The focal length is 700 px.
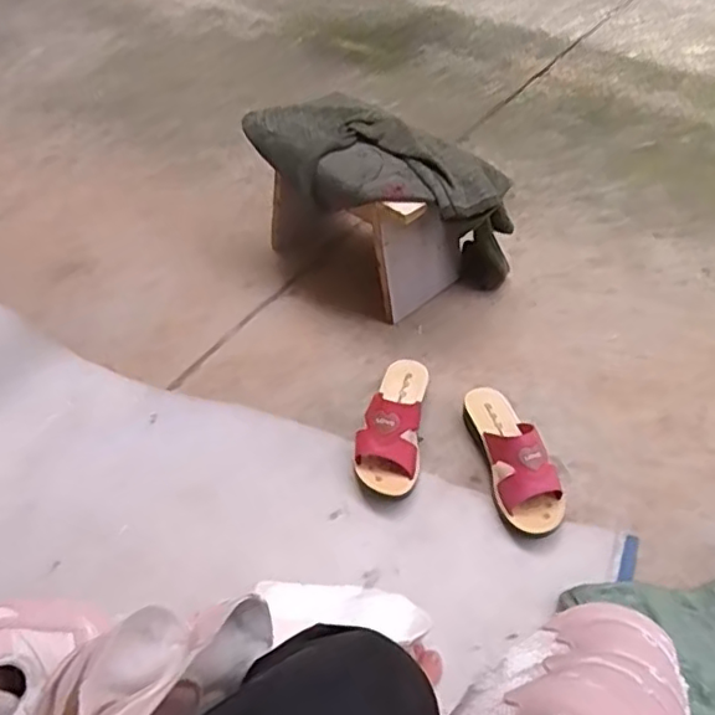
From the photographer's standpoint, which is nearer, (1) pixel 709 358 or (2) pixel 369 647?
(2) pixel 369 647

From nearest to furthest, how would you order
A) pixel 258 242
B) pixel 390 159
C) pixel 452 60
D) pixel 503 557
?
pixel 503 557, pixel 390 159, pixel 258 242, pixel 452 60

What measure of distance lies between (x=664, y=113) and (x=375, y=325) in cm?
97.2

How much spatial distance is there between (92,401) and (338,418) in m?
0.368

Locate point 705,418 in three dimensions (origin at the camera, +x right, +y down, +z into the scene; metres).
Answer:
(0.501, 0.088, 1.009)

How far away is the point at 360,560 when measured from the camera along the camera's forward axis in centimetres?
86.5

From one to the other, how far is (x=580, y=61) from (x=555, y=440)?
1.190 m

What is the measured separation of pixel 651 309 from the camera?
116.1cm

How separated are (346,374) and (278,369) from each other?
109 millimetres

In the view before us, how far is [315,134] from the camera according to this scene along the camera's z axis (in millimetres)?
1084

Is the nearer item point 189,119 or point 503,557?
point 503,557

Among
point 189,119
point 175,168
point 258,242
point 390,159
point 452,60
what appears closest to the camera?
point 390,159

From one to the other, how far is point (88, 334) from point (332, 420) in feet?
1.388

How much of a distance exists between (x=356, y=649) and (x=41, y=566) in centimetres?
61.2

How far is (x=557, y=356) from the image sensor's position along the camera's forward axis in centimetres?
109.0

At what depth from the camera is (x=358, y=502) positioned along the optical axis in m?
0.912

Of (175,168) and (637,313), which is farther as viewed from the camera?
(175,168)

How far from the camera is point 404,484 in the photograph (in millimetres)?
904

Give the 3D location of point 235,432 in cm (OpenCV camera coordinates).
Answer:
(-17.1, 10.5, 97.8)

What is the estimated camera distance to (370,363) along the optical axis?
1.080m

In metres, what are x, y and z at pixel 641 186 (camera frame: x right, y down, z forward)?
(0.568, -0.342, 1.403)

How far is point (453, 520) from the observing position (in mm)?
896

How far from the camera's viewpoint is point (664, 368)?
107.4cm
